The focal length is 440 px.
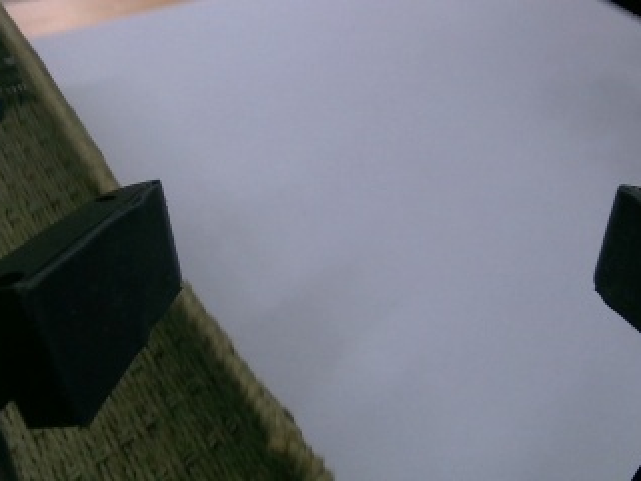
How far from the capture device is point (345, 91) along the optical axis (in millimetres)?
367

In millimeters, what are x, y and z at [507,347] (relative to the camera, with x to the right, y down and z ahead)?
(107, 61, 239)

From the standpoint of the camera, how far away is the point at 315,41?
407 mm

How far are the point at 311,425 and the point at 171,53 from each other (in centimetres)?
32.4

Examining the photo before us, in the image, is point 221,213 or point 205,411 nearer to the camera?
point 205,411

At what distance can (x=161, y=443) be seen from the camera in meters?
0.20

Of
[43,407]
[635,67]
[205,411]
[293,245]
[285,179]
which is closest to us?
[43,407]

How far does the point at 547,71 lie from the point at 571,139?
0.10 m

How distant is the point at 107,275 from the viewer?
0.07m

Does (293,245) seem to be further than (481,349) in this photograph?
Yes

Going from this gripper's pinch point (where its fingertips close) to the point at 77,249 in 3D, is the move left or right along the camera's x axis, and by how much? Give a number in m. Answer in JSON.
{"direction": "left", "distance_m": 0.051}

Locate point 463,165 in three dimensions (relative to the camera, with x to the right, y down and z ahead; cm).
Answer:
(11.0, -5.8, 32.4)

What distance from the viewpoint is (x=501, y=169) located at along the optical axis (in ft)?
1.07

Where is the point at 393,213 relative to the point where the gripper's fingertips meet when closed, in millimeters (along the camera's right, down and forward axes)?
(35, -14, 185)

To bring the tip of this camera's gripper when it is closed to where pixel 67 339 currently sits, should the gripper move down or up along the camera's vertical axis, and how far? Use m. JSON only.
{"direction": "down", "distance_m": 0.019}

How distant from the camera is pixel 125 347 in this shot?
78 mm

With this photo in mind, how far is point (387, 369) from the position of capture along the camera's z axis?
22.9 centimetres

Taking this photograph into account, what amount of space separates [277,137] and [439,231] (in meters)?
0.14

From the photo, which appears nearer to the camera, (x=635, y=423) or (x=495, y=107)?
(x=635, y=423)

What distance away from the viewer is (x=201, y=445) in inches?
7.97

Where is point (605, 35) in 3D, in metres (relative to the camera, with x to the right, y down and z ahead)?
(0.329, -0.237, 0.468)

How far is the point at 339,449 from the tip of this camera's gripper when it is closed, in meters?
0.14

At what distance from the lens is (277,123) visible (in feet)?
1.10

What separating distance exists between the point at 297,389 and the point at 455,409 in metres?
0.08

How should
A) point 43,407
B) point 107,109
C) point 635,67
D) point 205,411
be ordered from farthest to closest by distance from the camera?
point 635,67 → point 107,109 → point 205,411 → point 43,407

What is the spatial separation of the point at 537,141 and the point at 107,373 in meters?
0.36

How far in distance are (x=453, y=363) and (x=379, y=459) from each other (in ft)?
0.21
